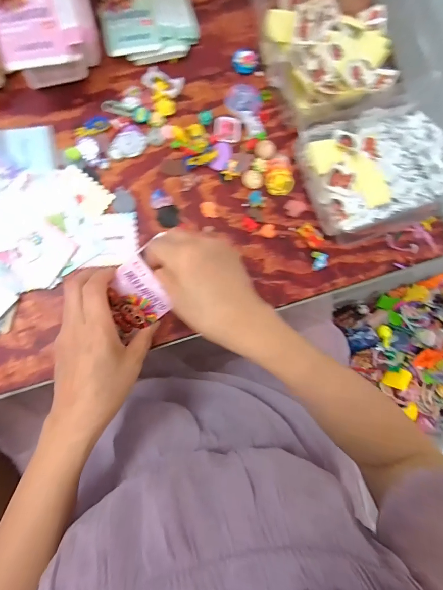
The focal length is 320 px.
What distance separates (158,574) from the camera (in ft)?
0.633

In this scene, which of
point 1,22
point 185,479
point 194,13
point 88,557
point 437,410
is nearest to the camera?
point 88,557

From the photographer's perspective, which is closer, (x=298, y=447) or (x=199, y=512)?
(x=199, y=512)

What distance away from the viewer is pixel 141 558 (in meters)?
0.202

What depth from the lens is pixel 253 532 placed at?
0.209m

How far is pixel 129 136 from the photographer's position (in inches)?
15.49

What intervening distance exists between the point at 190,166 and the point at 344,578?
1.330 feet

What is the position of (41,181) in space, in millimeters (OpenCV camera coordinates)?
(-215, -135, 379)

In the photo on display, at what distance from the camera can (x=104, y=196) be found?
0.385 m

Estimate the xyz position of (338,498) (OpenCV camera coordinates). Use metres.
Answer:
(0.088, 0.154, 0.241)

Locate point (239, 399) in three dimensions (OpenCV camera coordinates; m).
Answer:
(0.023, 0.137, 0.417)

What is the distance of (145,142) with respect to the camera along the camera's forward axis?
1.299 feet

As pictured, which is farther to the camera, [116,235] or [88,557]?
[116,235]

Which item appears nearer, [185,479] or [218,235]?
[185,479]

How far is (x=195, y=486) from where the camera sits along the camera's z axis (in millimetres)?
247

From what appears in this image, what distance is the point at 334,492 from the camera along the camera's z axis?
0.811 ft

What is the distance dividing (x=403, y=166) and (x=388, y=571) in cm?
41.2

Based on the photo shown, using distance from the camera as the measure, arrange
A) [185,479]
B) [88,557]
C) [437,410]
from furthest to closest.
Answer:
[437,410] > [185,479] > [88,557]

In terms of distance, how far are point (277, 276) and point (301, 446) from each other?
206mm

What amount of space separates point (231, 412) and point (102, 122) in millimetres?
391

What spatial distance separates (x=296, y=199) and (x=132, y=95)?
24.5 centimetres

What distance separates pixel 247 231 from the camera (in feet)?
1.333

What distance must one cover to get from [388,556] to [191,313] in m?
0.220
